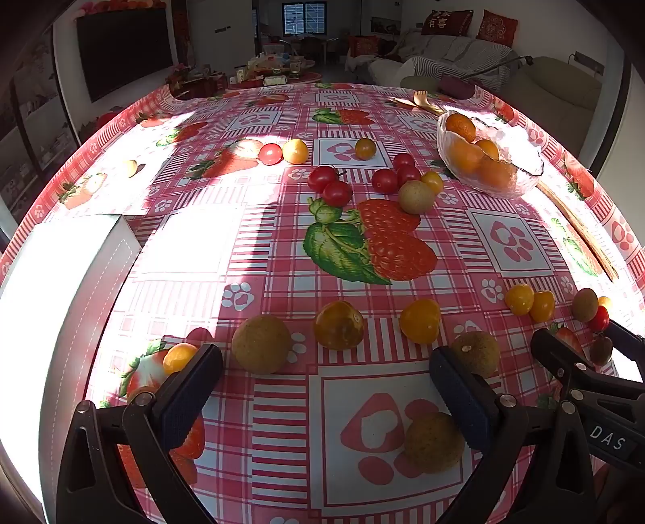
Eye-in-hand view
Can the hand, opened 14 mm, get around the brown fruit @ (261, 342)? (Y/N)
N

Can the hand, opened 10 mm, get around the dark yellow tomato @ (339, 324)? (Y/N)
N

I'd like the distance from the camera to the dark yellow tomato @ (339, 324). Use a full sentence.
Looking through the camera, the dark yellow tomato @ (339, 324) is about 102 mm away.

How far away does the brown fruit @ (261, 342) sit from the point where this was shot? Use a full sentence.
The range from the camera to the brown fruit @ (261, 342) is 95 mm.

